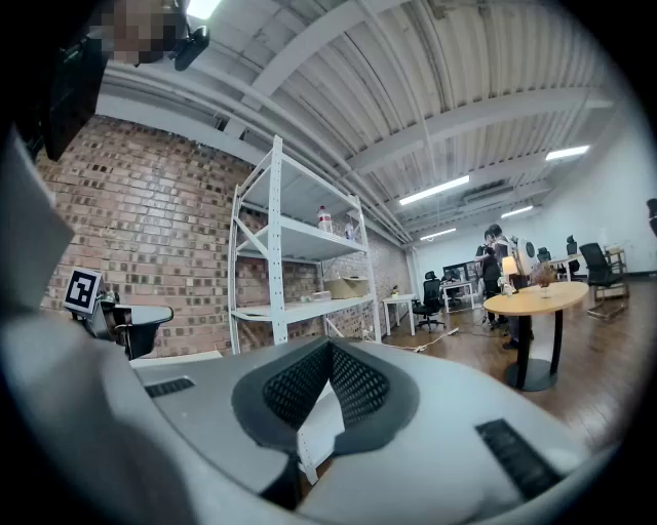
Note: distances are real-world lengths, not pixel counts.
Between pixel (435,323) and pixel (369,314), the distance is 1663 mm.
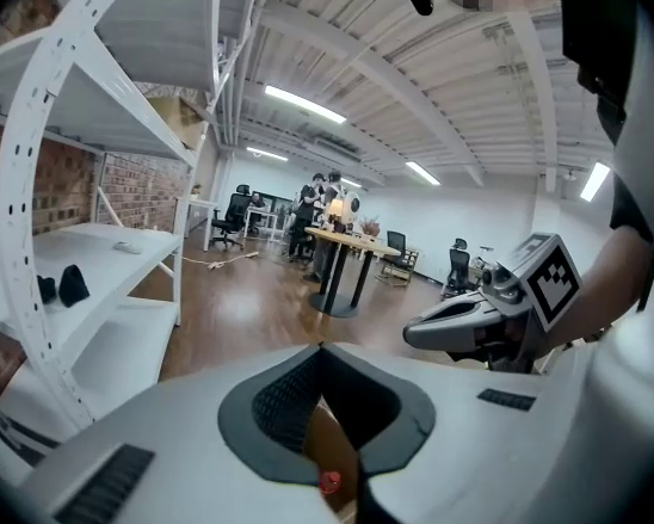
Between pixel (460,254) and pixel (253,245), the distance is 3940 mm.
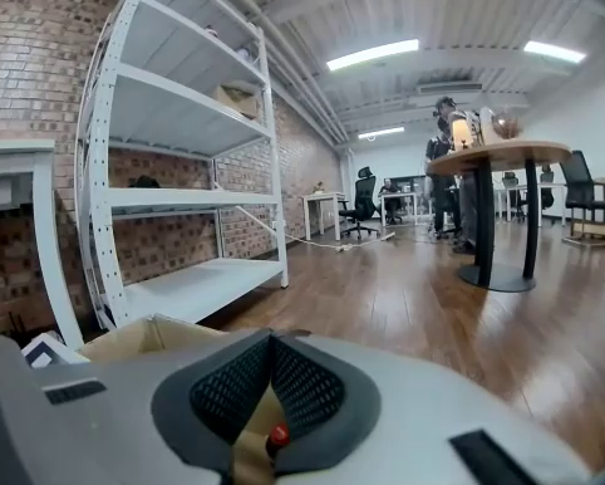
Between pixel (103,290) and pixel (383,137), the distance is 6586 mm.
